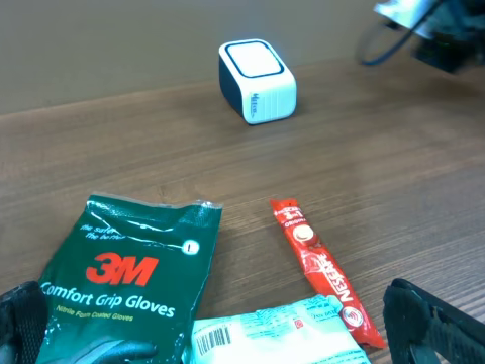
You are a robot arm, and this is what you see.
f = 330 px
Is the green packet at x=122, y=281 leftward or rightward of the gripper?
Pretty sure it's left.
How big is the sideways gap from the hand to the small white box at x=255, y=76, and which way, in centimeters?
For the small white box at x=255, y=76: 5 centimeters right.
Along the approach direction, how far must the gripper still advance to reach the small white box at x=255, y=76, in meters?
The small white box at x=255, y=76 is 0.41 meters ahead.
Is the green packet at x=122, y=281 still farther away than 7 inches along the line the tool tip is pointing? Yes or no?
No
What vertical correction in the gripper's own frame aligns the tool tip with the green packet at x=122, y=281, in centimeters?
The up/down move of the end effector in its own frame that lines it up with the green packet at x=122, y=281 is 11 centimeters down.
